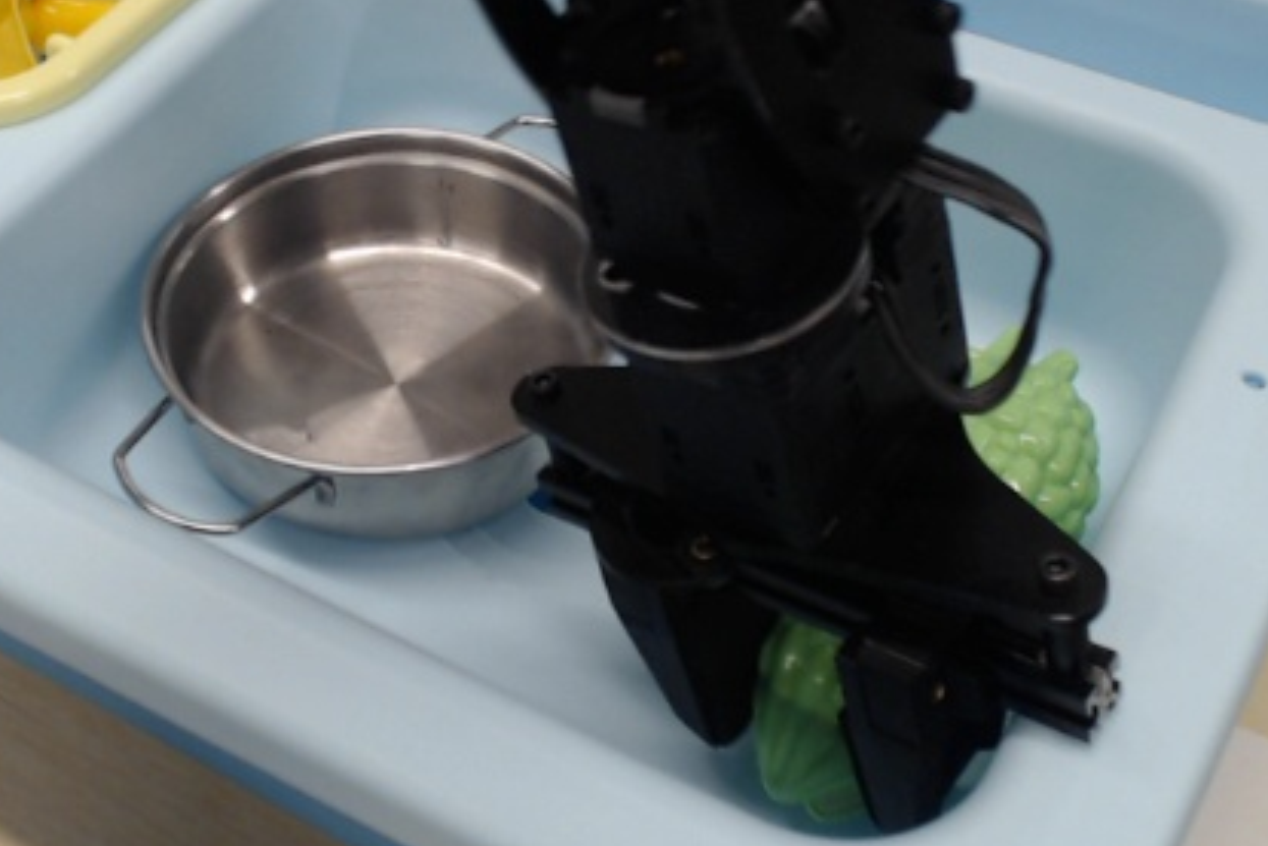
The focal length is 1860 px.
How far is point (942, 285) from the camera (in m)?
0.277
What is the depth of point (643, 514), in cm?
30.3
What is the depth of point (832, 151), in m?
0.226
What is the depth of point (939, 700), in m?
0.270
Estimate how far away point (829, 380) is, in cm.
25.7
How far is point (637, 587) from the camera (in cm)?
30.3
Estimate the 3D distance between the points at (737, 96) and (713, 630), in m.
0.125
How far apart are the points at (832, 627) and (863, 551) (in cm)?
2.8
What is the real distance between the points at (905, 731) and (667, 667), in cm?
5.1
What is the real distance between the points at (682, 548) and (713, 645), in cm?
2.6
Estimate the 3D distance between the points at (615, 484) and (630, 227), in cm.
7.3
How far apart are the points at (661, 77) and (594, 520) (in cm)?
9.9
